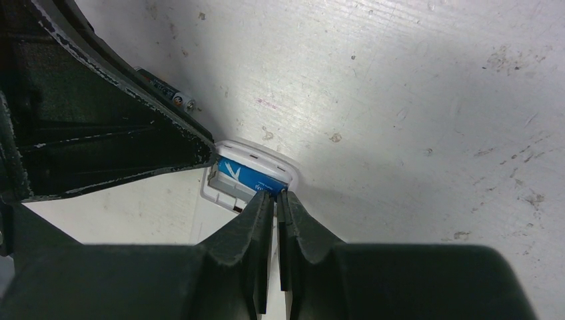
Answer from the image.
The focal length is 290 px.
Give the depth of the point at x=448, y=107 relative to the camera. Answer in cm. A rough figure will do.
13

Give the depth of the blue battery at x=246, y=177 relative to the camera. Answer in cm. A rough figure will do.
16

How long would a straight line from the blue battery at x=246, y=177 to the point at x=123, y=234 be, in cm? A rough figure will do.
14

